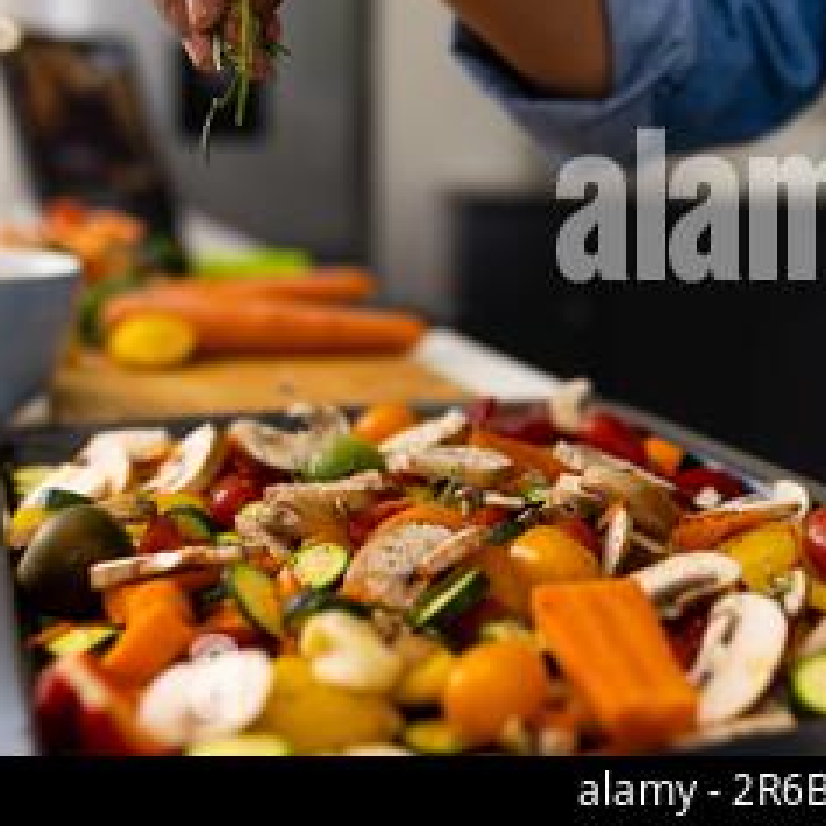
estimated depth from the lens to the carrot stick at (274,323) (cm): 130.2
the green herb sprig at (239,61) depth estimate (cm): 81.1
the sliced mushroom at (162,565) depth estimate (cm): 73.9
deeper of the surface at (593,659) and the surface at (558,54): surface at (558,54)
